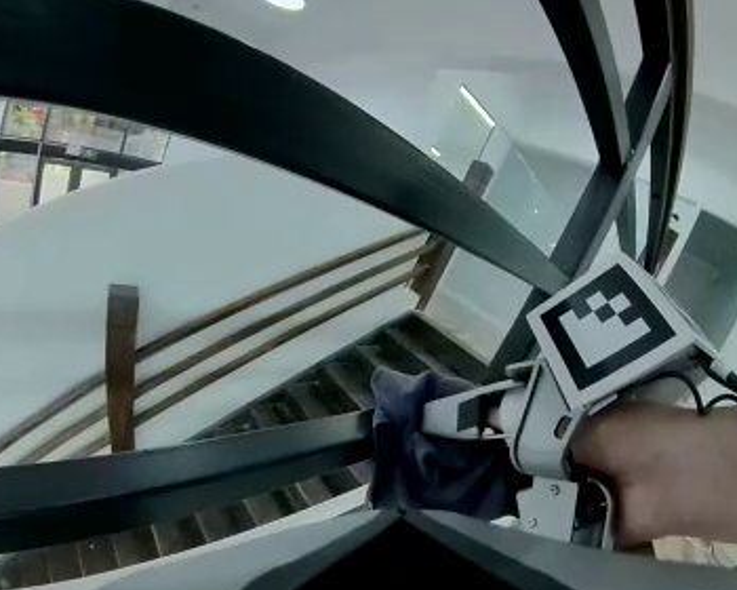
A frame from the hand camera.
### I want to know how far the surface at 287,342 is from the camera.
195.1 centimetres

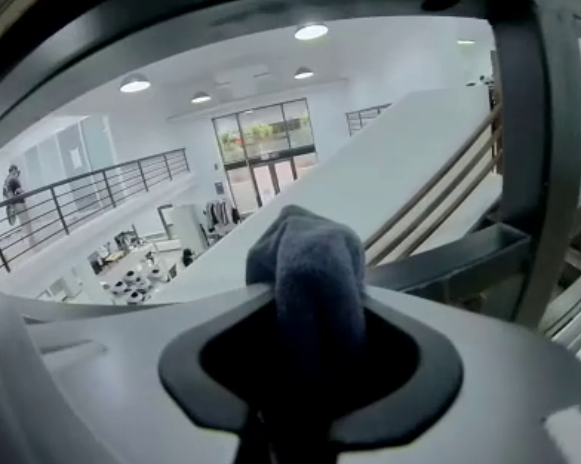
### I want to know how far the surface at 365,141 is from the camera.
144.6 centimetres

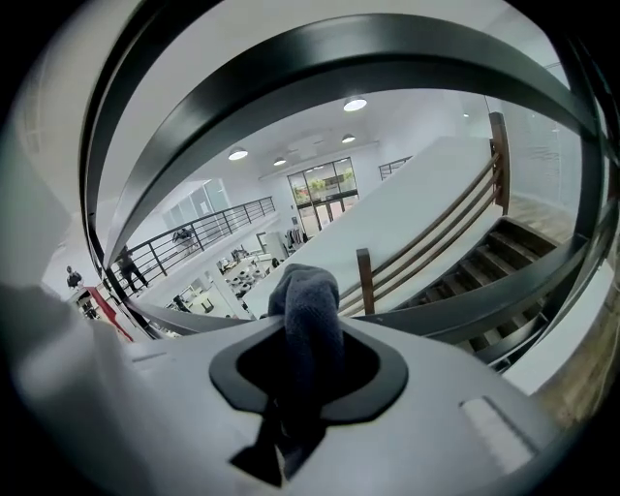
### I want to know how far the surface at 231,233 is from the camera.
485.9 centimetres

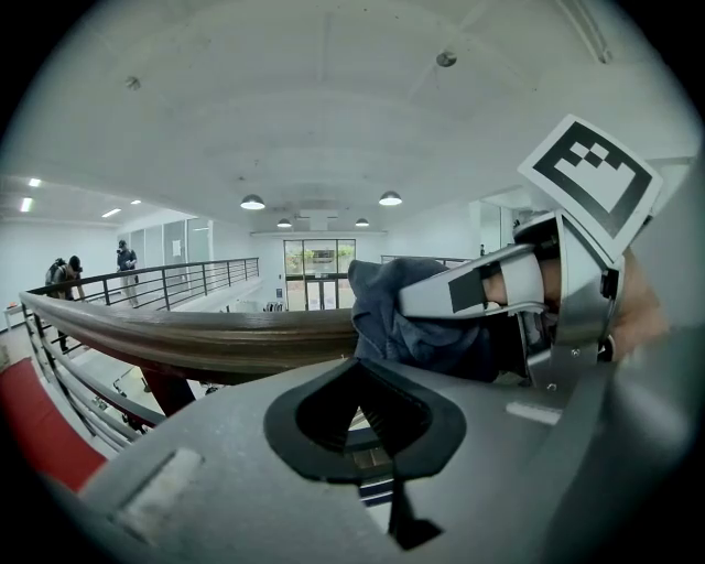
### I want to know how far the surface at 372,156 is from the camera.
344.7 centimetres

